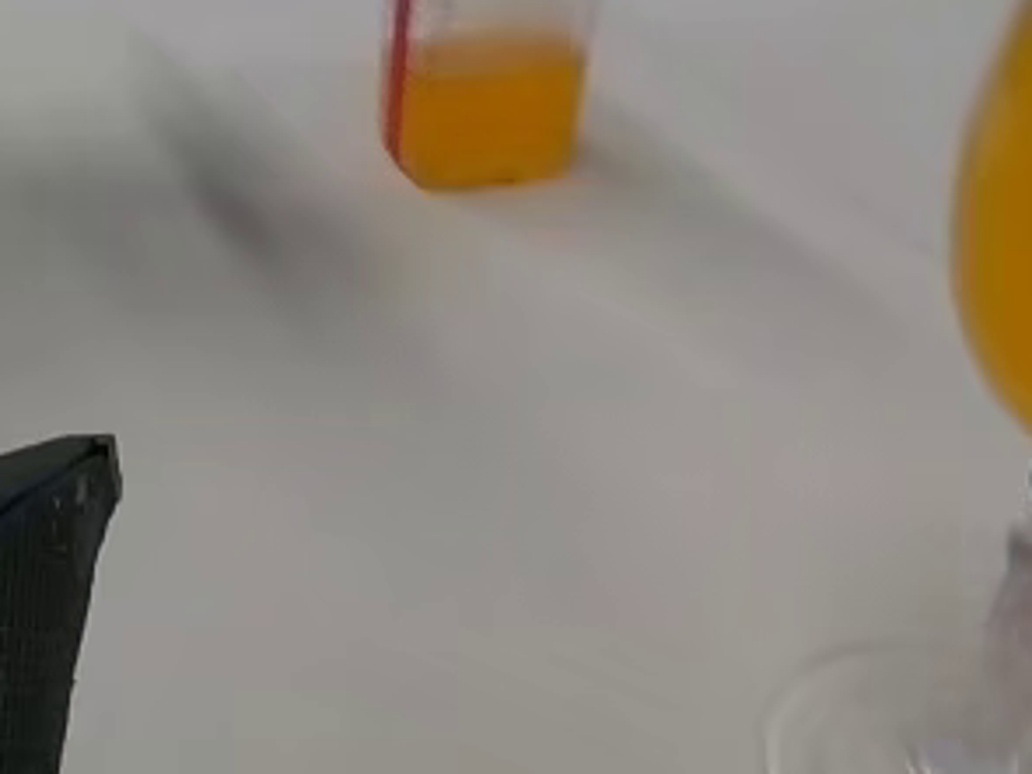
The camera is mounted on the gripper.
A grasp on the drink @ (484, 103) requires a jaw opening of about 2.3 inches.
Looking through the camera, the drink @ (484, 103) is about 16.2 inches away.
